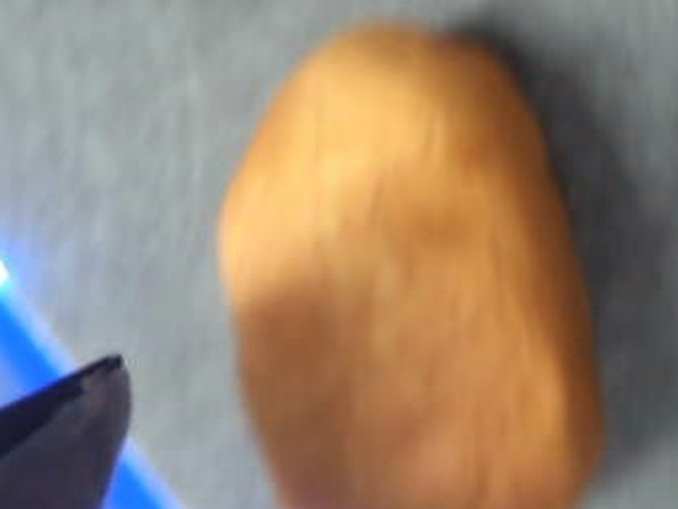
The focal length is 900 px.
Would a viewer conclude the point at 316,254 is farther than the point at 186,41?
No

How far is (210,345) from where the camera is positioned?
7.70 inches

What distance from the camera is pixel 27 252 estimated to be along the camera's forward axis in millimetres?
204

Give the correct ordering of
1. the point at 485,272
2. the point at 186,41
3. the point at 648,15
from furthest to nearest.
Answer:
1. the point at 186,41
2. the point at 648,15
3. the point at 485,272

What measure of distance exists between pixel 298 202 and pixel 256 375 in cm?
2.7

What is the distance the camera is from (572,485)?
0.130 metres

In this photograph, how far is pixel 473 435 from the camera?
0.127 m

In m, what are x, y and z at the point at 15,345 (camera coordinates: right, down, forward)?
(-0.069, 0.019, 0.208)

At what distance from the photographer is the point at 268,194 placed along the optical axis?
0.448 ft

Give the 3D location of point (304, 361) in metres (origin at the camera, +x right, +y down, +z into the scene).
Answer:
(-0.005, 0.015, 0.134)

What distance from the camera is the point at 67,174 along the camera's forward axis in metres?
0.199

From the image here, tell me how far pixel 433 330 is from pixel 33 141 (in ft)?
0.366

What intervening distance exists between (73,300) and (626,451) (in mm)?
119

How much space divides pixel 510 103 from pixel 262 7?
6.7 centimetres

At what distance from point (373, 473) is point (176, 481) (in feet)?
0.266

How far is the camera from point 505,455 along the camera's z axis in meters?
0.127

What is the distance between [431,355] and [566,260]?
27 mm

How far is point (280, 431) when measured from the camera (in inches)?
5.44

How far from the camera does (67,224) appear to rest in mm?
200

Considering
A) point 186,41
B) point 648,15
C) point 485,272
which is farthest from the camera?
point 186,41

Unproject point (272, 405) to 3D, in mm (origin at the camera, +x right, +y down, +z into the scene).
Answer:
(-10, 22, 138)

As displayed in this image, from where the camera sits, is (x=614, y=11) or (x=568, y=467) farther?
(x=614, y=11)

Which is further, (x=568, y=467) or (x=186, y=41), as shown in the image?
(x=186, y=41)
